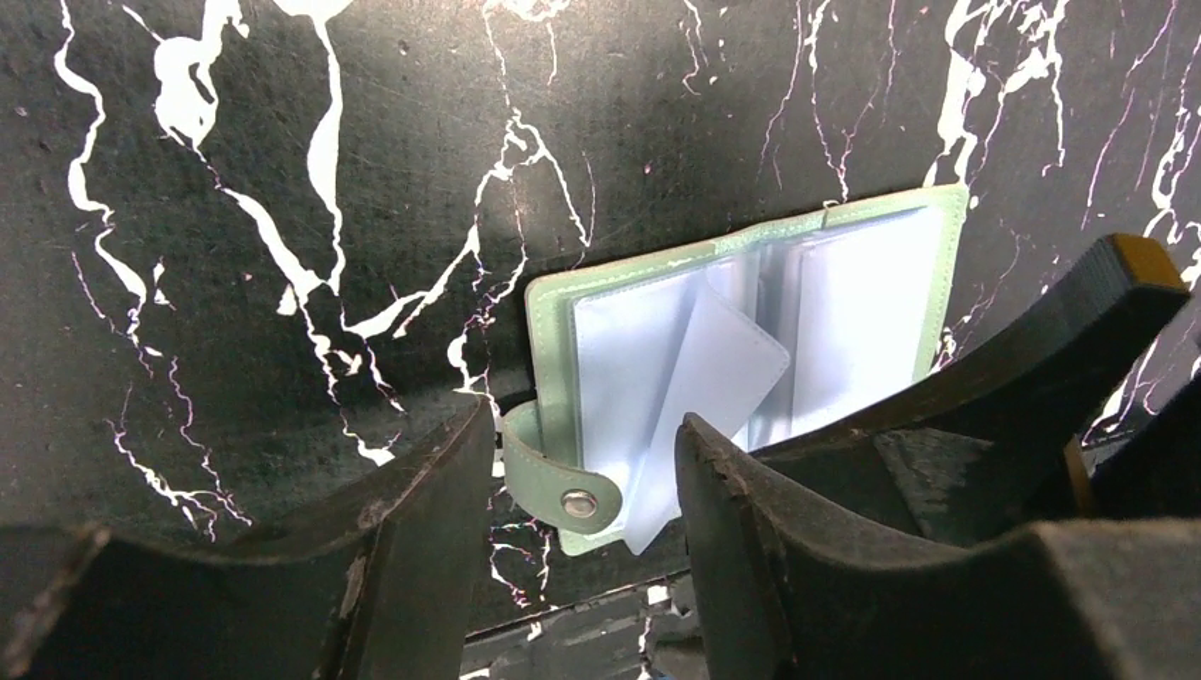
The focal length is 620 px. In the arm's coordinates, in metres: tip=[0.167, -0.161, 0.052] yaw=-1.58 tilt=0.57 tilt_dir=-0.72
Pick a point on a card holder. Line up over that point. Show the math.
Card holder: at (765, 326)
Spot straight below the gripper: (533, 355)
Offset right in the picture ≈ 0.080 m
Offset up in the picture ≈ -0.003 m
Picture right, in the arm's axes = (cos(yaw), sin(yaw)) = (cos(-1.58), sin(-1.58)) = (-0.009, -1.000)
Picture up, in the arm's axes = (-sin(yaw), cos(yaw)) = (1.000, -0.009)
Move = offset right × picture right + offset up × picture up = 0.080 × (-0.009, -1.000) + (-0.003) × (1.000, -0.009) = (-0.004, -0.080) m
Goal = tip + move = (0.167, -0.161) + (-0.004, -0.080) = (0.163, -0.241) m
Length of the move = √((-0.004)² + (-0.080)²) = 0.080 m
Lined up to begin with (within 0.02 m)? 0.080 ≥ 0.02, so no
